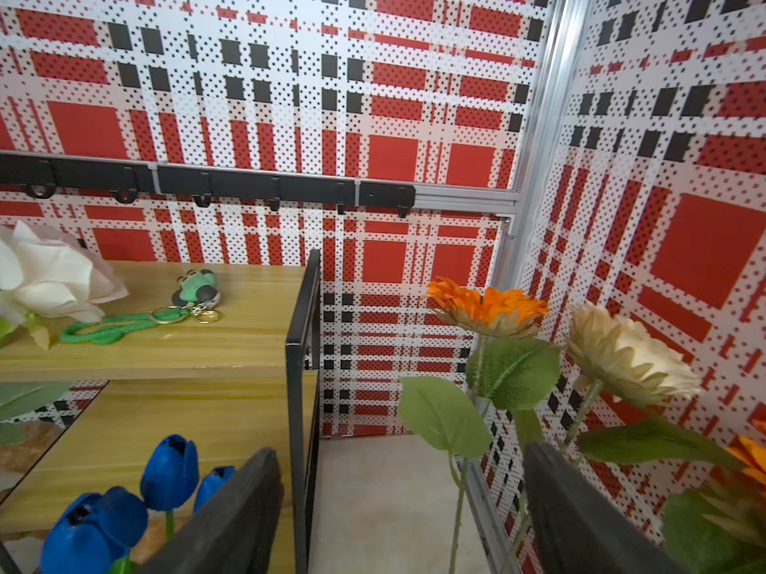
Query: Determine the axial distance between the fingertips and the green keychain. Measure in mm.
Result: 230 millimeters.
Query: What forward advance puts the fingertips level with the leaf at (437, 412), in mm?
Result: 121 millimeters.
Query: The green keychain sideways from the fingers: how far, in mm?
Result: Left by 214 millimeters.
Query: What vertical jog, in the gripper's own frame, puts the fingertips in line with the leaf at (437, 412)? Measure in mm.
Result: Down by 105 millimeters.
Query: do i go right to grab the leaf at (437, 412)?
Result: Yep.
